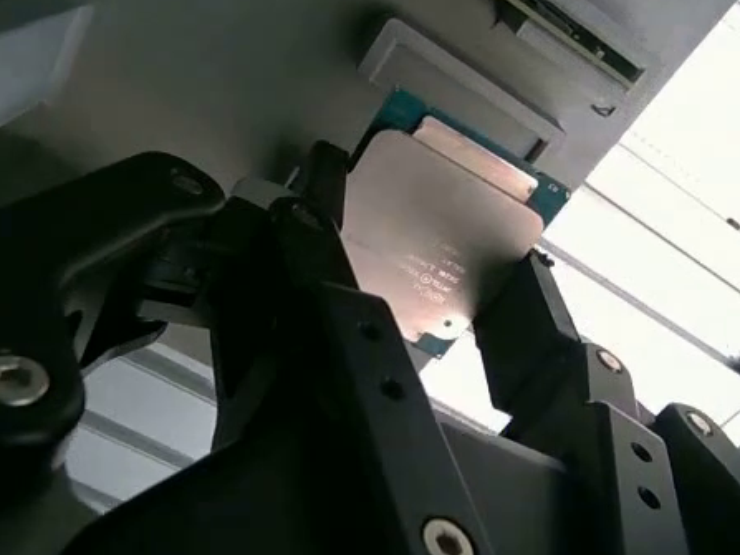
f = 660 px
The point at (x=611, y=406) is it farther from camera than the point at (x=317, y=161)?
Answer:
no
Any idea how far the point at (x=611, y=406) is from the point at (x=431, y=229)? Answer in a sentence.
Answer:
The distance is about 0.055 m.
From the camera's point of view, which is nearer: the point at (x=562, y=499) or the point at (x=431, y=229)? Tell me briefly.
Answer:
The point at (x=562, y=499), it seems.
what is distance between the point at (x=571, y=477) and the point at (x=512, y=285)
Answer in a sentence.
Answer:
My estimate is 0.060 m.
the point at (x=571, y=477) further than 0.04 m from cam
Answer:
yes
